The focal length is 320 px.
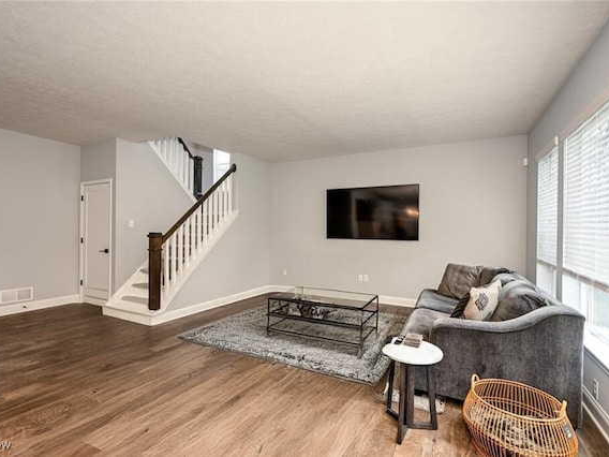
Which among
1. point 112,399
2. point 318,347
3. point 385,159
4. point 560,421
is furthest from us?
point 385,159

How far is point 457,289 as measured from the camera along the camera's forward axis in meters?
3.98

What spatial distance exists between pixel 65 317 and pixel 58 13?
12.9 feet

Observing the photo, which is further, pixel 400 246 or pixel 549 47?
pixel 400 246

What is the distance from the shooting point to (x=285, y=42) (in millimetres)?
2220

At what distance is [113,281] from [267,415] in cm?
375

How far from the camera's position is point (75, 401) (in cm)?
225

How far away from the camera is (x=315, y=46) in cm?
228

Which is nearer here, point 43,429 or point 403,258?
point 43,429

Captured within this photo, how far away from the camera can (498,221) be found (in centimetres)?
467

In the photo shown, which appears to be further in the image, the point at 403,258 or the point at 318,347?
the point at 403,258

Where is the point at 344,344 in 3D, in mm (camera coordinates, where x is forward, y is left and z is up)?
(3393, -417, -1219)

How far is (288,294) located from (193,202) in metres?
3.16

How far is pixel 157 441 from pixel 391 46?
295 cm

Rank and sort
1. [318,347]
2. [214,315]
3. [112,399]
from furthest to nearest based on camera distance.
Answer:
[214,315] > [318,347] > [112,399]

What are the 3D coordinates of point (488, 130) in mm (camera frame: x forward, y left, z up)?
(4260, -2378, 1272)

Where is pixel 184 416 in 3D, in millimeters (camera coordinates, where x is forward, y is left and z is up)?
(2117, 796, -1249)

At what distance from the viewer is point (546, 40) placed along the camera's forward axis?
2.23m

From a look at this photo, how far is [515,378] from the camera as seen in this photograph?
2.14 meters

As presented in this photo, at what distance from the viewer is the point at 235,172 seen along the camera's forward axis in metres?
5.49

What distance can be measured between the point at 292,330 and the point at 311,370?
0.95 meters

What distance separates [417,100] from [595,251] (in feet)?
6.36

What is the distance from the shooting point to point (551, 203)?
10.9 ft
